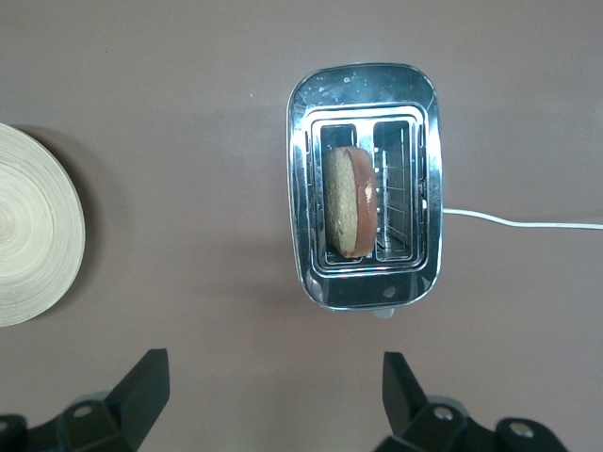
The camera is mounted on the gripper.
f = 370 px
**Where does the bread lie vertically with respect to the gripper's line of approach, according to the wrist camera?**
8.8 cm up.

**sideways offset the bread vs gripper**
5.3 cm to the right.

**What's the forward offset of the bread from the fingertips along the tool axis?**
17.8 cm.

